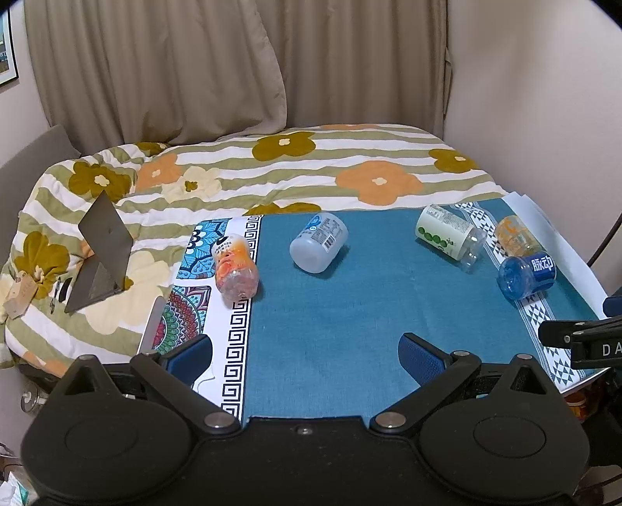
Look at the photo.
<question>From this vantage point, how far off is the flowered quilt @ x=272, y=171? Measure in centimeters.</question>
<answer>Estimated at 101.6 centimetres.</answer>
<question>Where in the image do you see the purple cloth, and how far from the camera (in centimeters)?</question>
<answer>I'd need a view that shows the purple cloth, and this one doesn't.</answer>
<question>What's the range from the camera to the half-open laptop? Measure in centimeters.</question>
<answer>About 61.0 centimetres.</answer>
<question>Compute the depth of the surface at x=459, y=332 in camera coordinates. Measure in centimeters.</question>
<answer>It's about 33.4 centimetres away.</answer>
